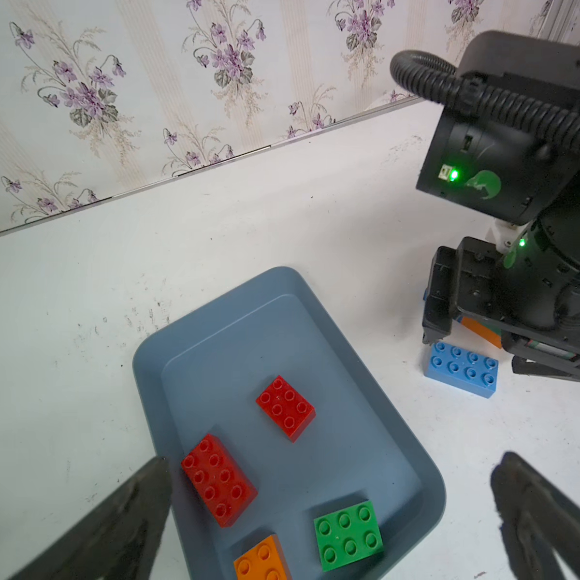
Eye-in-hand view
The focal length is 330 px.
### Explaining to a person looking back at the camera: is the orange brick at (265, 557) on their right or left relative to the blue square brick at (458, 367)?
right

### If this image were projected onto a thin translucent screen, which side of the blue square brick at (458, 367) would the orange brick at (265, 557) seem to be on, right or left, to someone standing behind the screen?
right

